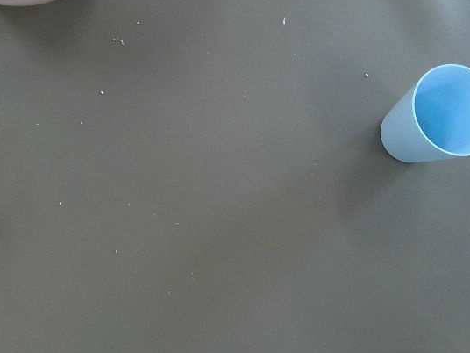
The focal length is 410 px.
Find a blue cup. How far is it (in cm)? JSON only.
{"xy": [448, 118], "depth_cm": 37.7}
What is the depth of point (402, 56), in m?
0.422
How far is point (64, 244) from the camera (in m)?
0.358
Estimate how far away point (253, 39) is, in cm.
40.8
